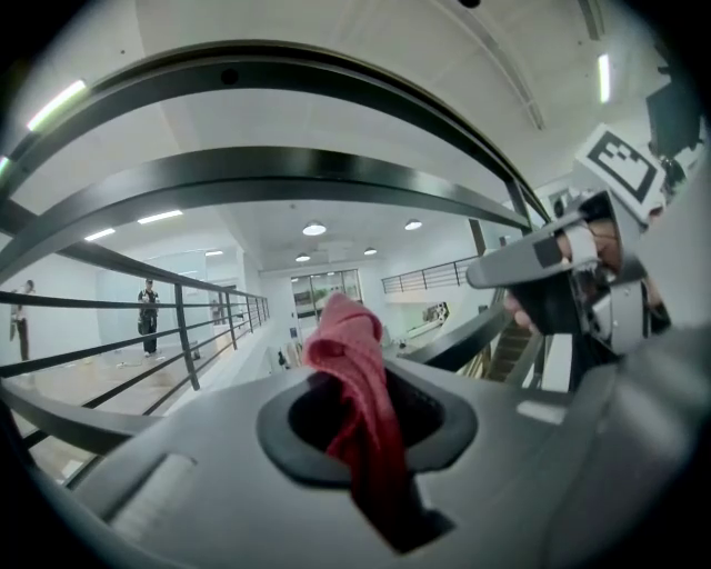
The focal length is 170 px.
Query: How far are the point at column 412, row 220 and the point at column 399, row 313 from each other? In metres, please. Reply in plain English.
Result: The segment joining the point at column 412, row 220 and the point at column 399, row 313 has a length of 5.67 meters.
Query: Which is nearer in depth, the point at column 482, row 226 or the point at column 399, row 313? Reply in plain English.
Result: Between the point at column 399, row 313 and the point at column 482, row 226, the nearer to the camera turns out to be the point at column 482, row 226.
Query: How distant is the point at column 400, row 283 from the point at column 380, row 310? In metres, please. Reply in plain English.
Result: The direct distance between the point at column 380, row 310 and the point at column 400, row 283 works out to 1.97 meters.
